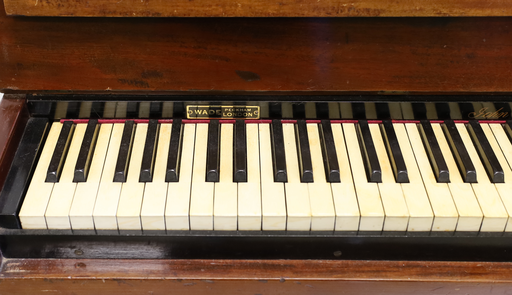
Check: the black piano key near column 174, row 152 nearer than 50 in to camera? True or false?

True

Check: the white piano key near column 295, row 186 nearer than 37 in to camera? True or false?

True

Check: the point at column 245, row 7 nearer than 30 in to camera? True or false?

True

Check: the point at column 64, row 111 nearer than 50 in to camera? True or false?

True

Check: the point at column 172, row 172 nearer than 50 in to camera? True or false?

True

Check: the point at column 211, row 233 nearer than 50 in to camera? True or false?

True

